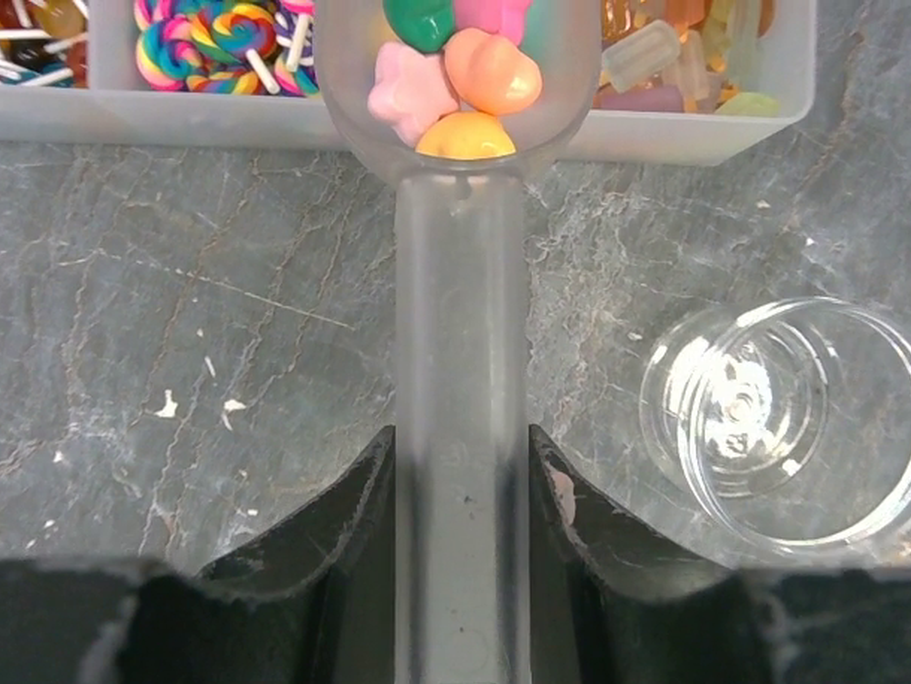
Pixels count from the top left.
How much jaw opening does the pink candy located at (411, 97) require? Round it.

approx. 0.02m

which one closer to camera, the pink candy located at (411, 97) or the translucent plastic scoop located at (463, 675)?

the translucent plastic scoop

